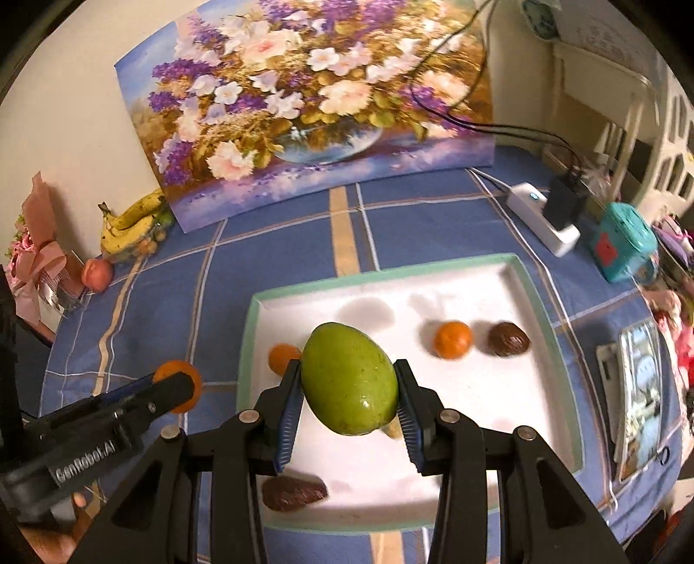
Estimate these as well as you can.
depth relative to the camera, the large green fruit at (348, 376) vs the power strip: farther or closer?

closer

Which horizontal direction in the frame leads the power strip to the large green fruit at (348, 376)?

left

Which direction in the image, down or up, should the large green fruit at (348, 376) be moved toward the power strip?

up

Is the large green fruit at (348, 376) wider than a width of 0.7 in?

yes

